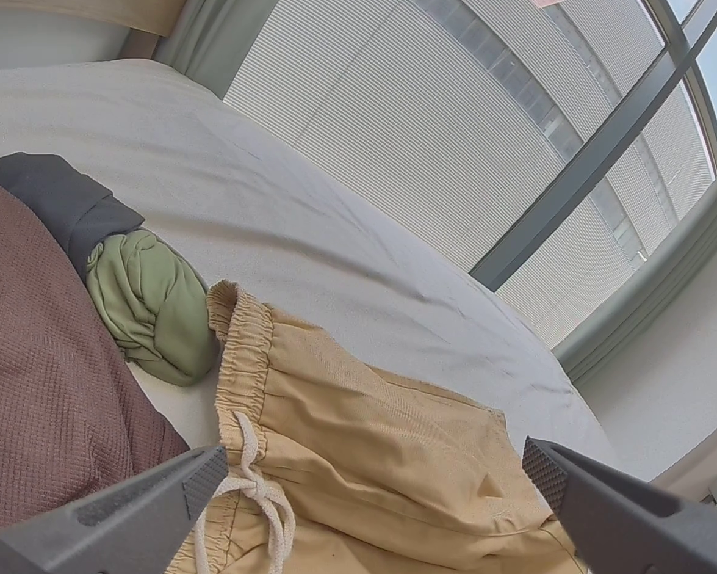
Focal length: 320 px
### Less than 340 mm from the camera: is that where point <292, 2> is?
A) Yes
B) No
B) No

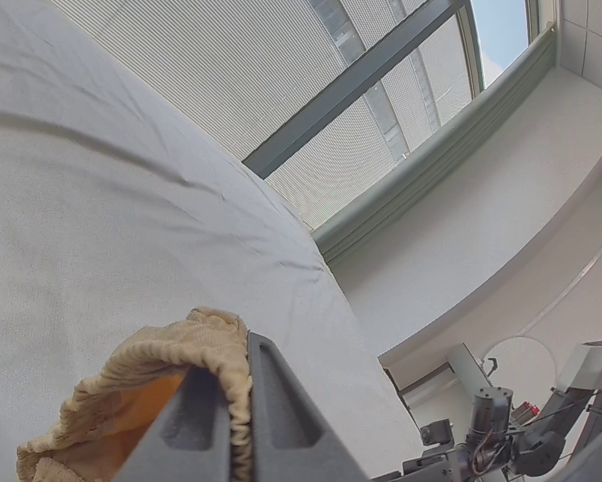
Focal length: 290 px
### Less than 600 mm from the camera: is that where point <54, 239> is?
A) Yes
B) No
A) Yes

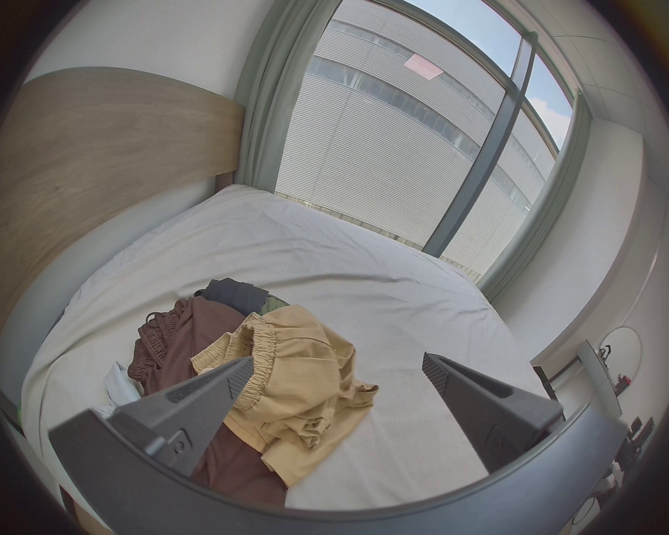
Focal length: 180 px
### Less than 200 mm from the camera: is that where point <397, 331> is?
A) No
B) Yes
A) No

